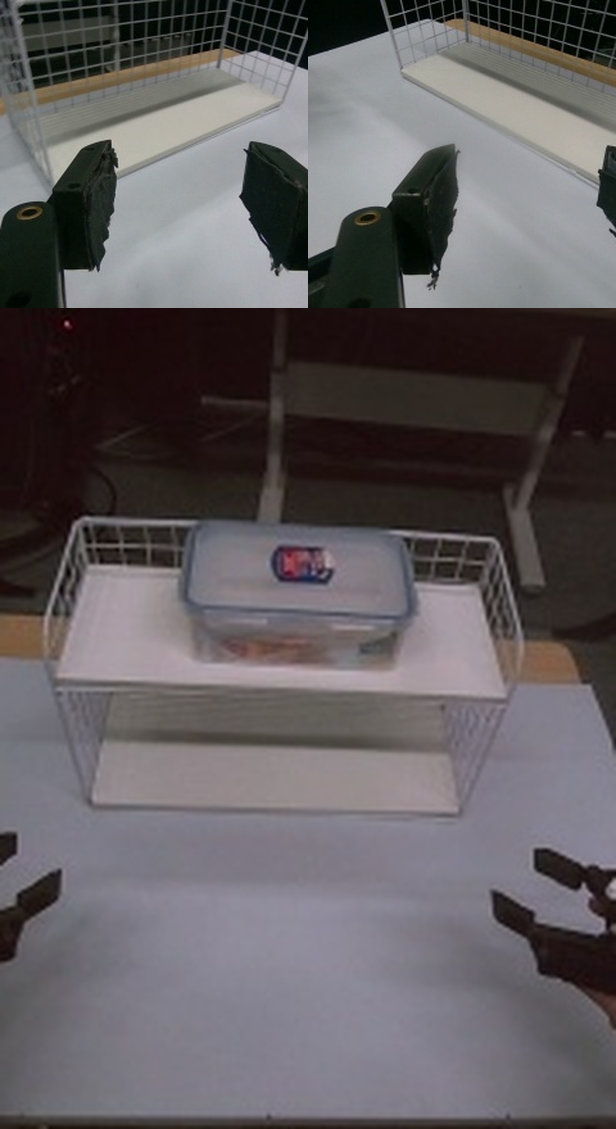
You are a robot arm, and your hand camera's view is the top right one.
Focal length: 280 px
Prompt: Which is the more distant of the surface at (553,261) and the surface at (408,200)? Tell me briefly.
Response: Probably the surface at (553,261).

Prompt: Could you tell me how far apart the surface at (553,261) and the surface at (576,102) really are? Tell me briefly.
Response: Just about 9.1 inches.

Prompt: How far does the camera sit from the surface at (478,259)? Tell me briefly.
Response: I'd say 9.6 inches.

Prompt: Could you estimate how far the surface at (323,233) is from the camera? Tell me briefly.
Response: Its depth is about 11.3 inches.

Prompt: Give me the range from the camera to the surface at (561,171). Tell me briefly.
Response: About 11.9 inches.

